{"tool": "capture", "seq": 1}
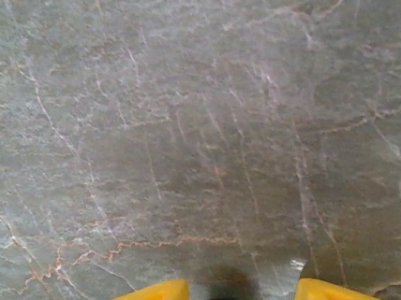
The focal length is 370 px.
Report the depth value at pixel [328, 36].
2.7 inches
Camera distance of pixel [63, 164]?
4.2 inches
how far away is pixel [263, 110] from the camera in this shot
3.1 inches
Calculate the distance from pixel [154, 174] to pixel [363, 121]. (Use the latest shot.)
2.0 inches
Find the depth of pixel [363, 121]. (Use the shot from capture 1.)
2.8 inches
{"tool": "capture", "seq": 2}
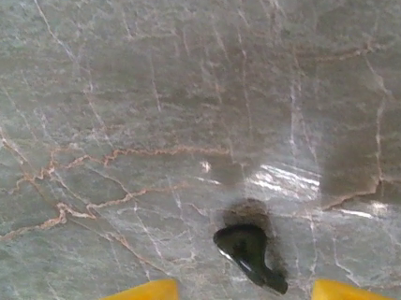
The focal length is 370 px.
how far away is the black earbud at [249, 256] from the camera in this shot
4.4 inches
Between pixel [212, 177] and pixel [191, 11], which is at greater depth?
Pixel [212, 177]
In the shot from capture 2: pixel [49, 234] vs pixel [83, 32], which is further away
Pixel [49, 234]
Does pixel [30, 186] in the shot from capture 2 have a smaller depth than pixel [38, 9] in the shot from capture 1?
Nope
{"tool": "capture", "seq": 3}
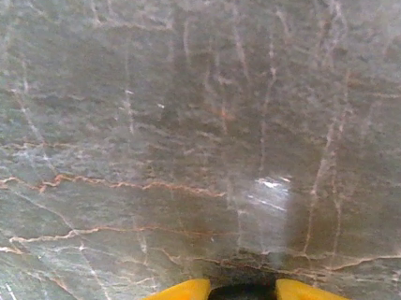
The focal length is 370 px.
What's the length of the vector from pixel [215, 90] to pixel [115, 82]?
0.7 inches
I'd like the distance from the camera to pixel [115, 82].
2.6 inches
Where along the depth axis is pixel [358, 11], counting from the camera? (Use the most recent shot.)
2.1 inches
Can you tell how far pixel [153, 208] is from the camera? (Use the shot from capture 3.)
3.2 inches
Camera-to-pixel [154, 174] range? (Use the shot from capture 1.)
3.7 inches
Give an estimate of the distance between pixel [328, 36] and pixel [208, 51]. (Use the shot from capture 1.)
1.0 inches
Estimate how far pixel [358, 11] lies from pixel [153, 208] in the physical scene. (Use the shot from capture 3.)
2.2 inches
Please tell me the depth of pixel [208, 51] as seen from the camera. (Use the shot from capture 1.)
3.1 inches
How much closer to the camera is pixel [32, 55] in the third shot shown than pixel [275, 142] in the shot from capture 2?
1.2 inches
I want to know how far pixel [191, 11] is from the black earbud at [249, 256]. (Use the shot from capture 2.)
2.8 inches
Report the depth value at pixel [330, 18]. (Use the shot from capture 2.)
3.1 inches
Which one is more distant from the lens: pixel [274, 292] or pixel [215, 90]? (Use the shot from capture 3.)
Pixel [274, 292]
